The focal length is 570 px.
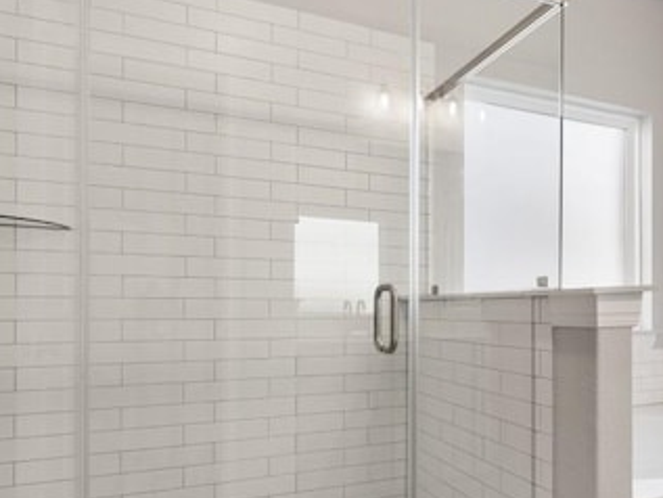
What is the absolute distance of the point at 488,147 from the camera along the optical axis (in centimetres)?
233

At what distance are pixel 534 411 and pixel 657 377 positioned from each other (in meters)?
1.73

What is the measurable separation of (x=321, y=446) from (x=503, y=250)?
1059mm

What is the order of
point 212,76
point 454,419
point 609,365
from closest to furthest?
point 609,365, point 454,419, point 212,76

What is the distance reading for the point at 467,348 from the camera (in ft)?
5.61

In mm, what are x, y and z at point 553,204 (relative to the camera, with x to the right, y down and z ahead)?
(916, -180, 2244)

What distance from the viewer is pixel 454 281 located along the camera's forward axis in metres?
2.05

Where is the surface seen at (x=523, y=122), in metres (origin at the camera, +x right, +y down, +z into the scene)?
(0.81, -0.52, 2.32)

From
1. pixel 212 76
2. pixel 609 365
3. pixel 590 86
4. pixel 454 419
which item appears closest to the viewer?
pixel 609 365

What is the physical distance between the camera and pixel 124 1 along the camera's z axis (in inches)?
74.8

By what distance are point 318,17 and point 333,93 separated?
27cm

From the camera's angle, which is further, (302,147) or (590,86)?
(590,86)

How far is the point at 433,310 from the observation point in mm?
1760

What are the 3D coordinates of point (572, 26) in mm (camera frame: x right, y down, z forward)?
(1193, -1083, 2753)

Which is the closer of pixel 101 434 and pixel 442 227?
pixel 101 434

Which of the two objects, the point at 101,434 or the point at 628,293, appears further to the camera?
the point at 101,434

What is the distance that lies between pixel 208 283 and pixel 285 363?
0.37 meters

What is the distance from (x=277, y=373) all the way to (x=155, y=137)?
0.85 m

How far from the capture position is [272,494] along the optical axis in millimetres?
1947

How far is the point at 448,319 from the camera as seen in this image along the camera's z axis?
5.75 ft

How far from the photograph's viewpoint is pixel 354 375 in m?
1.92

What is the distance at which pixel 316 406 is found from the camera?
1.99 meters

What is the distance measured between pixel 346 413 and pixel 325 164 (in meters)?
0.87
